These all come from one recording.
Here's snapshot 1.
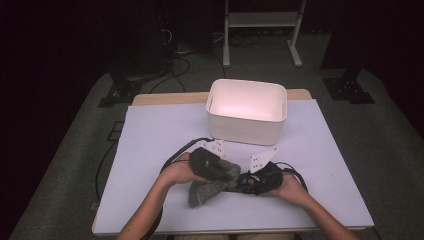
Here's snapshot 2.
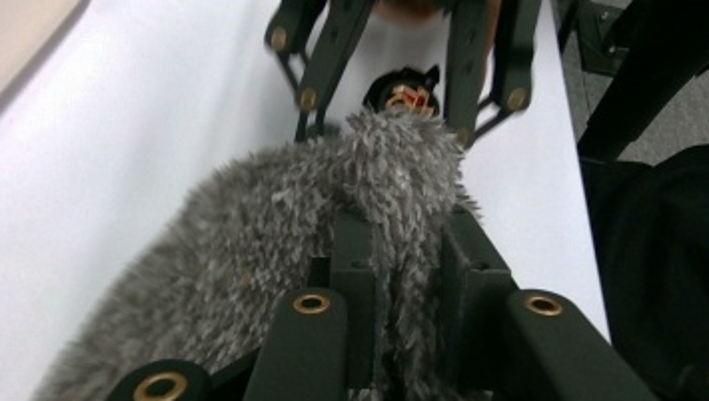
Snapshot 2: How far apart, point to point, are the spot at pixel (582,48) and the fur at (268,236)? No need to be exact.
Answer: 1358 millimeters
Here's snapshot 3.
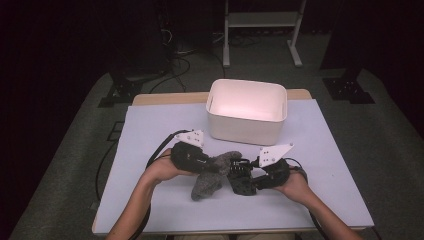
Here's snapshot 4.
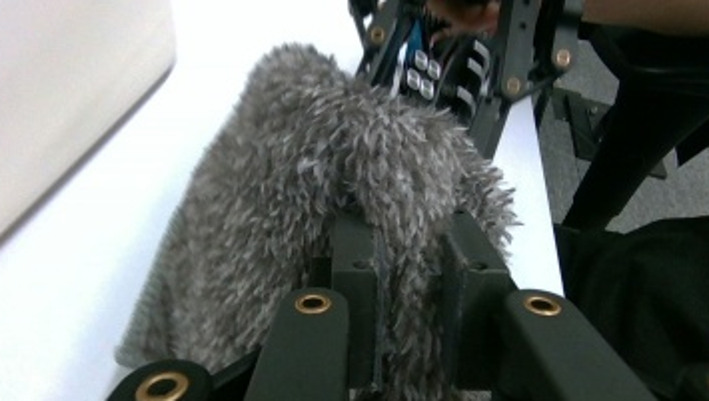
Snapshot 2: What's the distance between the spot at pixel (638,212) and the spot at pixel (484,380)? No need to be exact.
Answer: 300 millimeters
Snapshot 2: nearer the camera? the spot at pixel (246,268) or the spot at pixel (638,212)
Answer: The spot at pixel (246,268)
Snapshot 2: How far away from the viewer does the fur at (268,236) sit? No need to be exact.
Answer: 105 millimeters
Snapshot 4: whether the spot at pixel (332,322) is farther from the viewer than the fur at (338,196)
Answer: No
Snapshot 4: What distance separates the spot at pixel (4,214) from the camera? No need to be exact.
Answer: 211 millimeters
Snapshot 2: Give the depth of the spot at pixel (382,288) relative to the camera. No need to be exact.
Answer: 85 millimeters
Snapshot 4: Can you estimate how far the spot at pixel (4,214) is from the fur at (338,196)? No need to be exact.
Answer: 197 millimeters
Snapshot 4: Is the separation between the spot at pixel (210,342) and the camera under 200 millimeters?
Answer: Yes
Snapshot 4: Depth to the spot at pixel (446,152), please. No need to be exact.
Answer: 104 millimeters
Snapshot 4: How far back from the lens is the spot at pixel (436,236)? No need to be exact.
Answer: 93 millimeters
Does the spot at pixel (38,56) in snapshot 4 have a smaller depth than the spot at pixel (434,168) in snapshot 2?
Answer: No
